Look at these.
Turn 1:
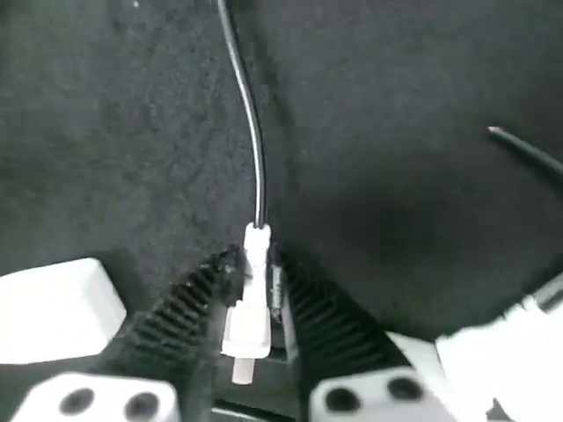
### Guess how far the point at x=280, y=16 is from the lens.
10.9 cm

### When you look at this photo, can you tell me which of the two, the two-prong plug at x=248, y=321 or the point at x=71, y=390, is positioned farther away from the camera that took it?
the two-prong plug at x=248, y=321

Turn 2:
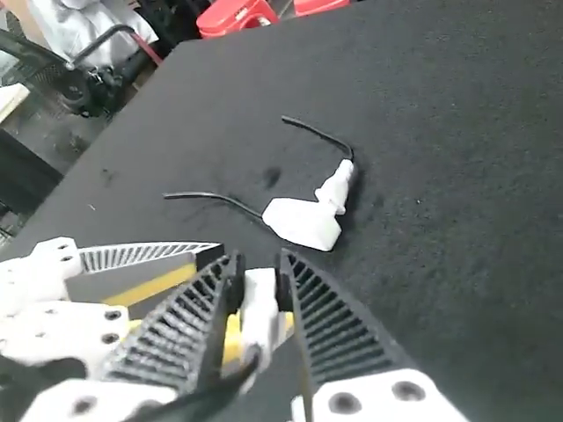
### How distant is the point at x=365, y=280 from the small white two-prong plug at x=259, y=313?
13.5 cm

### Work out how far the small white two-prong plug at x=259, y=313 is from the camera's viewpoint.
11.7 cm

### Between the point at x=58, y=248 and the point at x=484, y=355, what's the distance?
20.0 cm

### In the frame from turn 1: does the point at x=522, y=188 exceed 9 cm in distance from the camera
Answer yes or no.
yes

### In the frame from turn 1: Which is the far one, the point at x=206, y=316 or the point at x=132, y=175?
the point at x=132, y=175

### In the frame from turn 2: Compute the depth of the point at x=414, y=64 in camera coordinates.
32.4 cm

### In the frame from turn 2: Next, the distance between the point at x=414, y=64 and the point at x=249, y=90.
17.9 cm

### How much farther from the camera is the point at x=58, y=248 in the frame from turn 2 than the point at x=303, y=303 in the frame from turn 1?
7.5 cm

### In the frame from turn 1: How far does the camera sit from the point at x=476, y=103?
11.7 cm

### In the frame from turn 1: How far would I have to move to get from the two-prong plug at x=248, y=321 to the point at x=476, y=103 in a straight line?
9.5 cm

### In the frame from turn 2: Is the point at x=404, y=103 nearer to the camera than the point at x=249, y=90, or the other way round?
the point at x=404, y=103

